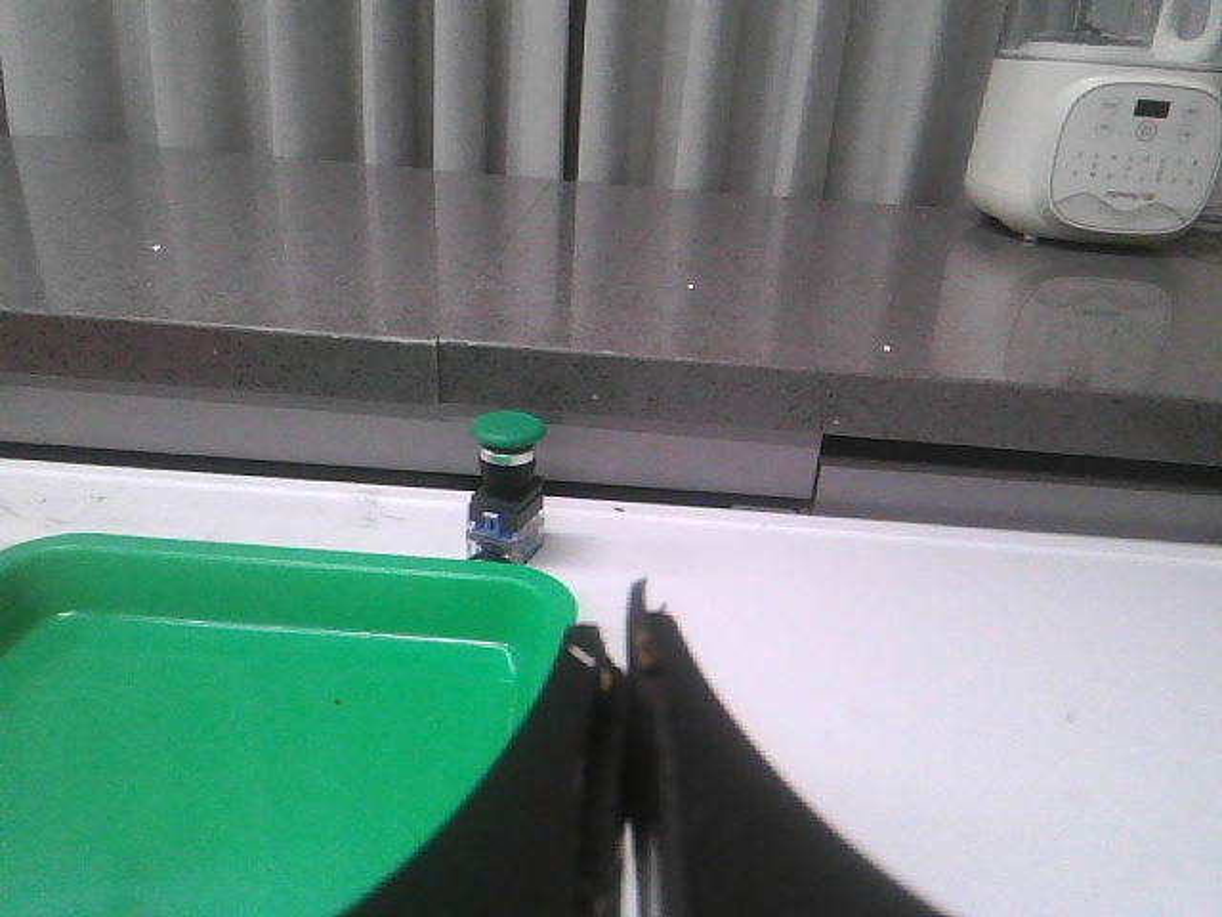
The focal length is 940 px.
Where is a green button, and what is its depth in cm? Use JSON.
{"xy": [516, 430], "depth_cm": 46.6}
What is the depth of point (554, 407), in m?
0.539
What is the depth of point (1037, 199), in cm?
86.0
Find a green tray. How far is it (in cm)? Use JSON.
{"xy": [243, 726], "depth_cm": 36.8}
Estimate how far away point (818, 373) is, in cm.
52.2
